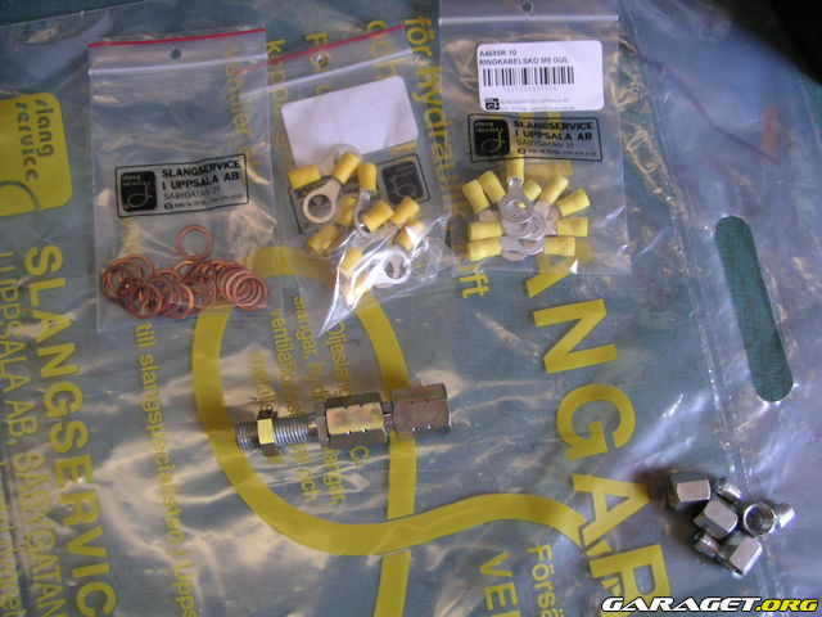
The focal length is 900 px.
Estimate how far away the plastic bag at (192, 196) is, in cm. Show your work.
Edge pixels: (176, 36), (188, 316)
Real size ≈ 12.5 cm
Apparent size = √((188 − 176)² + (316 − 36)²) = 280 px
Distance = focal length × real size ÷ apparent size = 900 × 12.5 ÷ 280 = 40.2 cm
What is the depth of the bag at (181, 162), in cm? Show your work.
Edge pixels: (176, 37), (187, 318)
Real size ≈ 12.5 cm
Apparent size = √((187 − 176)² + (318 − 37)²) = 281 px
Distance = focal length × real size ÷ apparent size = 900 × 12.5 ÷ 281 = 40.0 cm
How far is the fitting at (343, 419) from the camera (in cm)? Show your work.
Edge pixels: (234, 436), (449, 407)
Real size ≈ 9.2 cm
Apparent size = √((449 − 234)² + (436 − 407)²) = 217 px
Distance = focal length × real size ÷ apparent size = 900 × 9.2 ÷ 217 = 38.2 cm
